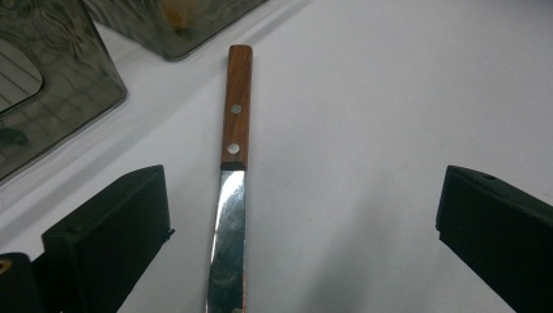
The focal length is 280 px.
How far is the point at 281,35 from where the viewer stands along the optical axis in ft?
0.72

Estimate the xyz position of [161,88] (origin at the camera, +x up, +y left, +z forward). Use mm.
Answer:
(44, 74, 183)

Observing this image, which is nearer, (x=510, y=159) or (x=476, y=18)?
(x=510, y=159)

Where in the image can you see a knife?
(232, 176)

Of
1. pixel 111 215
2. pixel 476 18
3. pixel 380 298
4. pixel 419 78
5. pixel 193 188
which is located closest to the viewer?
pixel 111 215

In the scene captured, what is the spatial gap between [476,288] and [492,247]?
0.225ft

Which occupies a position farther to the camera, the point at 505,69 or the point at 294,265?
the point at 505,69

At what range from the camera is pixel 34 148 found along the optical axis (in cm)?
14.4

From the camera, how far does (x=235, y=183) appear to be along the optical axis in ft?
0.46

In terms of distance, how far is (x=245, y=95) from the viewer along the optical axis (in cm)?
16.7

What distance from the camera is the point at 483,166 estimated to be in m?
0.15

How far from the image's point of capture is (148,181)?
77mm

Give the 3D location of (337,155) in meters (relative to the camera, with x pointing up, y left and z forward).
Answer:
(0.000, -0.034, 0.155)

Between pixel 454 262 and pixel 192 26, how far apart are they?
20.2 centimetres

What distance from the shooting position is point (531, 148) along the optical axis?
0.533 feet

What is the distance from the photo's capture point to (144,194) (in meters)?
0.07

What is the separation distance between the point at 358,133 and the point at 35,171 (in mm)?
175

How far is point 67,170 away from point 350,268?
149 millimetres
